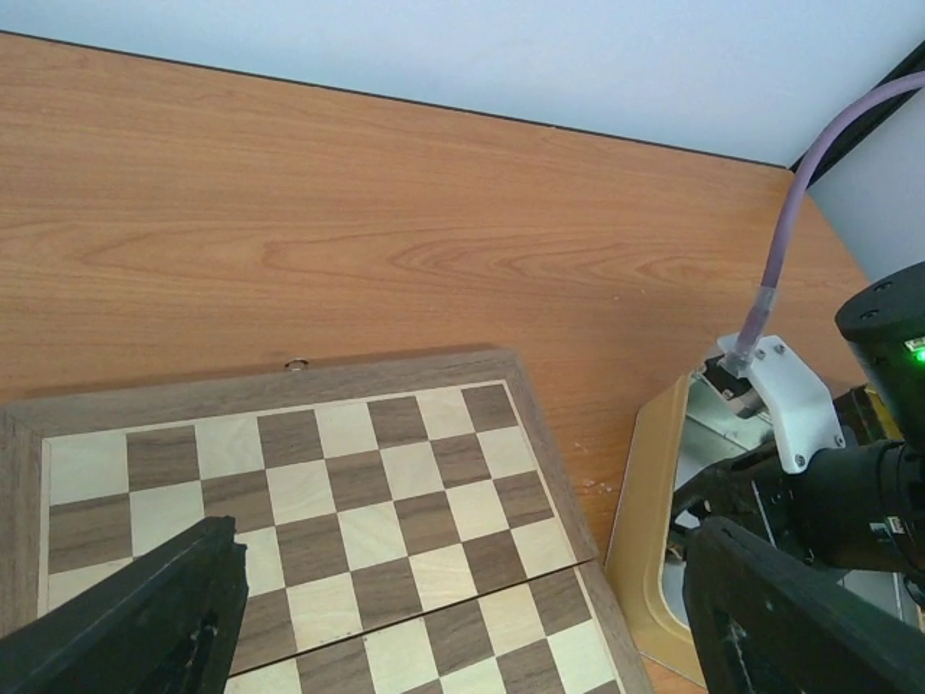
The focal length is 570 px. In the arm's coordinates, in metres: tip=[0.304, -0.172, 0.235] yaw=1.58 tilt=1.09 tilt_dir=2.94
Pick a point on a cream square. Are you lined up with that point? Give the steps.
Cream square: pixel (88, 466)
Going straight down, the gripper lands at: (302, 674)
Gap right in the image ~ -0.111 m
Gap up in the image ~ 0.080 m
Image right, in the arm's axes = (cos(yaw), sin(yaw)) = (cos(1.58), sin(1.58)) = (-0.009, 1.000)
Image up, in the arm's axes = (-sin(yaw), cos(yaw)) = (-1.000, -0.009)
Move = gap right * image right + gap up * image up = -0.111 * (-0.009, 1.000) + 0.080 * (-1.000, -0.009) = (-0.079, -0.112) m
Target = tip + move = (0.304, -0.172) + (-0.079, -0.112) = (0.225, -0.284) m
Distance to move = sqrt((-0.079)**2 + (-0.112)**2) = 0.137 m
Lined up (within 0.02 m)? 0.137 >= 0.02, so no
